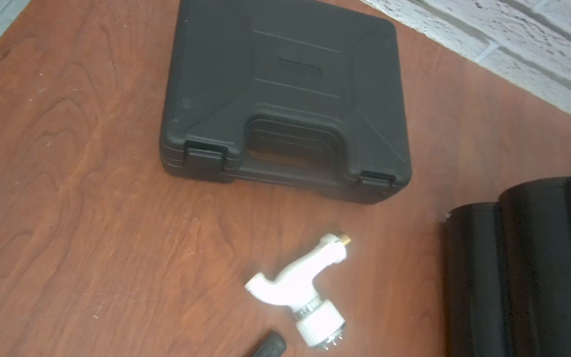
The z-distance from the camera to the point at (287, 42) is 303mm.
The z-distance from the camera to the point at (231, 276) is 271mm.
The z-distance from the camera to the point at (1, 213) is 226mm.
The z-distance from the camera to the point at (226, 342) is 250mm.
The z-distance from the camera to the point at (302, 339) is 274mm.
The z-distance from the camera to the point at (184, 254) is 263mm.
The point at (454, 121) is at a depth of 453mm.
